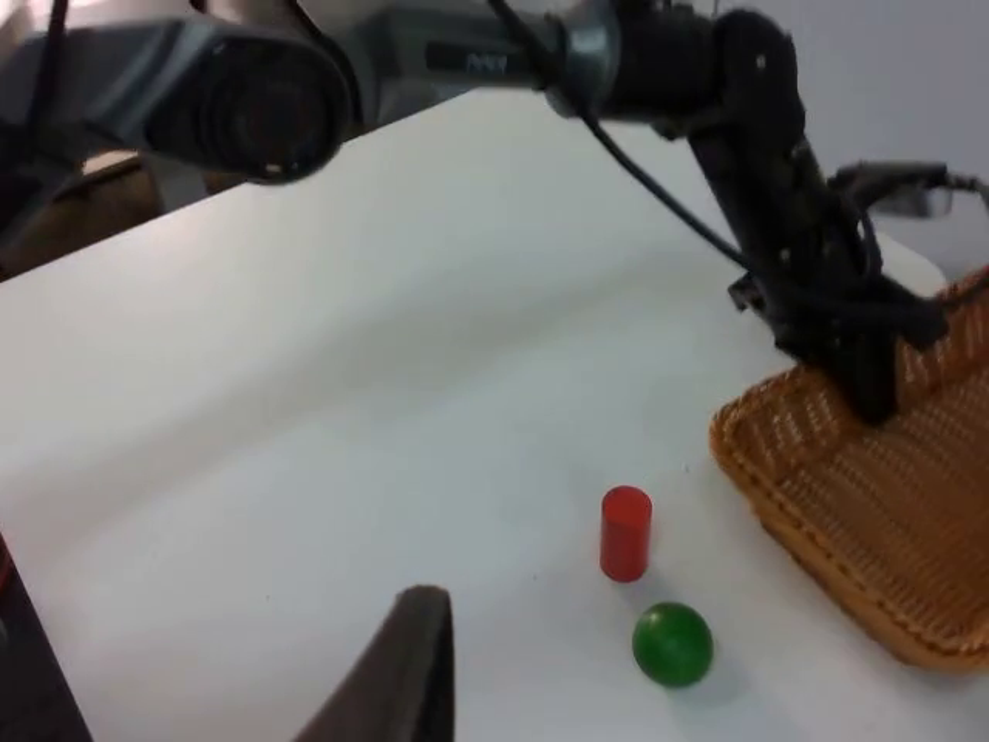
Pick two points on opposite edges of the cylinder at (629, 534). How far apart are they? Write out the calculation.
Actual span ≈ 2.8 cm
Edges: (602, 533), (650, 535)
Span in pixels = √((650 − 602)² + (535 − 533)²) = 48 px
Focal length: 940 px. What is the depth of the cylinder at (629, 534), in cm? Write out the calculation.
Depth = focal length × actual span ÷ span in pixels = 940 × 2.8 ÷ 48 = 54.8 cm
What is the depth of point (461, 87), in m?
0.450
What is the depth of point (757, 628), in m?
0.549
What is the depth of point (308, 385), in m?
0.706
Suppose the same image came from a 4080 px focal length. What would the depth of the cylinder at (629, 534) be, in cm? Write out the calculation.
Depth = focal length × actual span ÷ span in pixels = 4080 × 2.8 ÷ 48 = 238.0 cm
